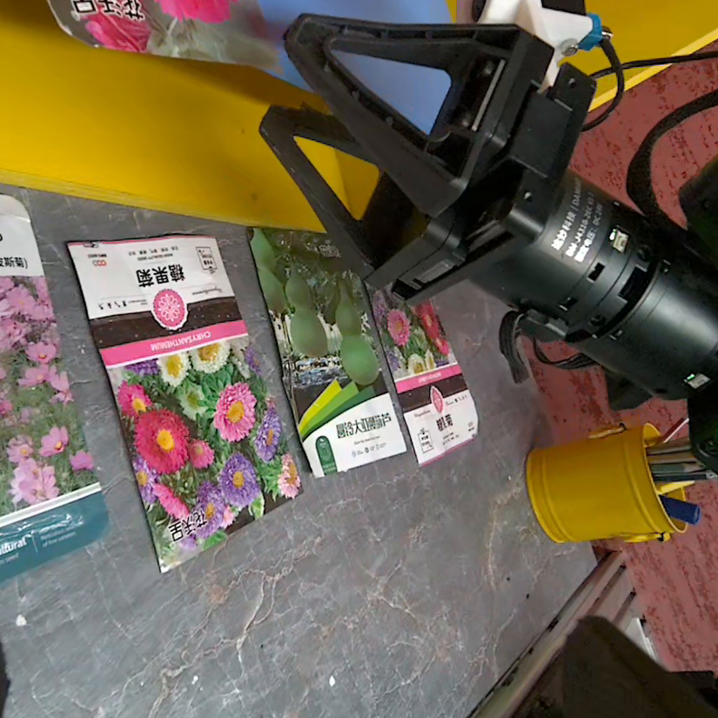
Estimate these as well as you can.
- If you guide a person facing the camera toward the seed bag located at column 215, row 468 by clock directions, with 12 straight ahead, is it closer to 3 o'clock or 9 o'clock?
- 3 o'clock
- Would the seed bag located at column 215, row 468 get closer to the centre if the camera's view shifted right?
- no
